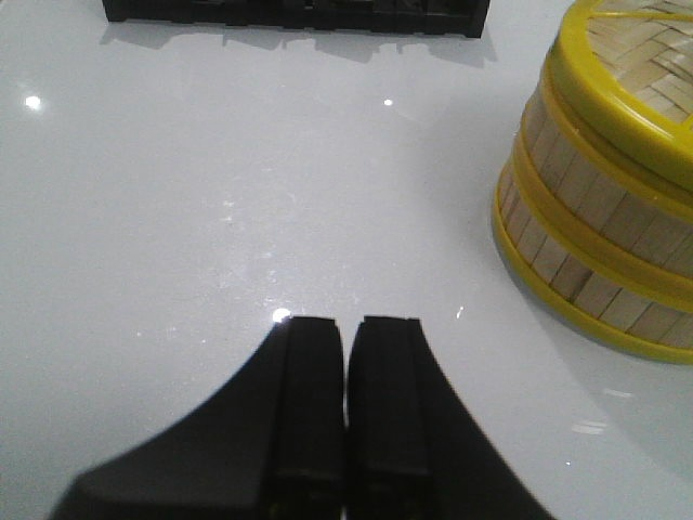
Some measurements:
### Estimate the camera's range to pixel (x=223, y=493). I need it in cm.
about 6.2 centimeters

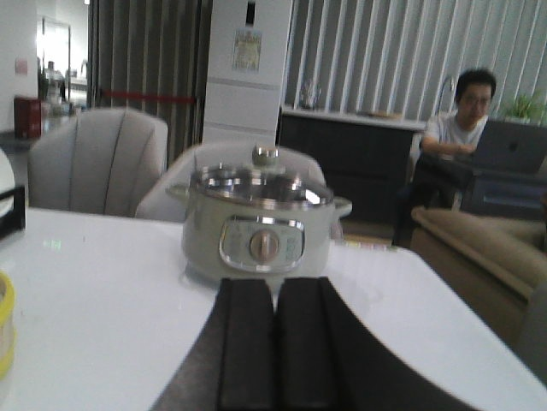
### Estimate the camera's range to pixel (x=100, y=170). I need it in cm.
about 151.2 centimeters

